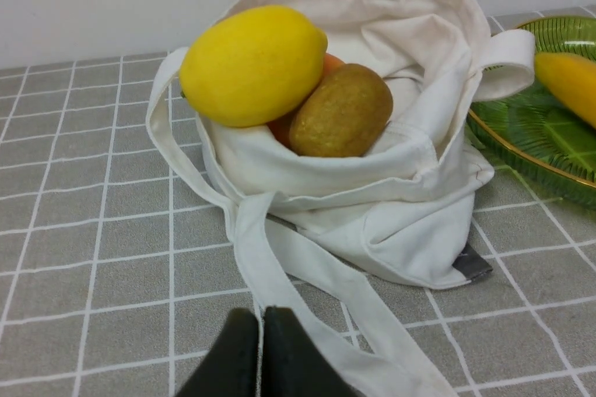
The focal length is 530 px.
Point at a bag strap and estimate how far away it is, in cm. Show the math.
Pixel: (509, 50)
Endpoints: (503, 97), (505, 31)
Size in the image = sqrt((505 - 503)^2 + (97 - 31)^2) = 66 px
Actual size: about 3.9 cm
Distance = focal length * actual size / size in the image = 530 * 3.9 / 66 = 31.3 cm
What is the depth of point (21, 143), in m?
0.43
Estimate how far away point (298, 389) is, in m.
0.08
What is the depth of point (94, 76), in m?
0.51
